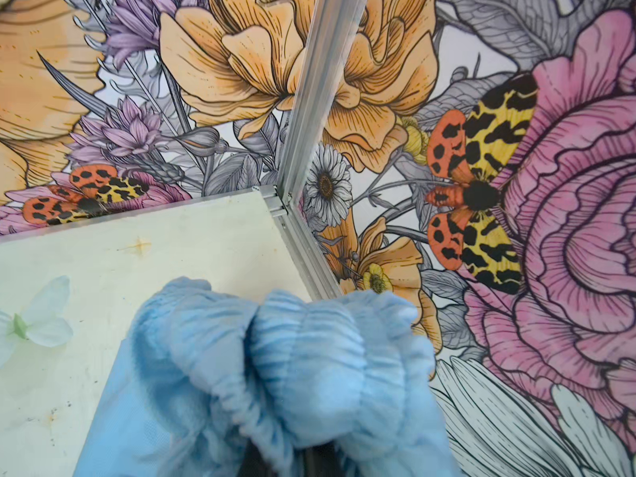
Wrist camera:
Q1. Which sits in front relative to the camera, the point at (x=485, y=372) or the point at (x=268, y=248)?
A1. The point at (x=485, y=372), by the look of it.

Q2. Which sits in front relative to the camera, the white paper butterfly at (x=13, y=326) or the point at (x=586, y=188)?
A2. The point at (x=586, y=188), by the look of it.

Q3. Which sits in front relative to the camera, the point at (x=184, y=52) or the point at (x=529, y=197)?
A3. The point at (x=529, y=197), by the look of it.

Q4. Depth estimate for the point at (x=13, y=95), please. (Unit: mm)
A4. About 227 mm.

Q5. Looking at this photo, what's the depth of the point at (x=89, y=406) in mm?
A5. It's roughly 242 mm from the lens.

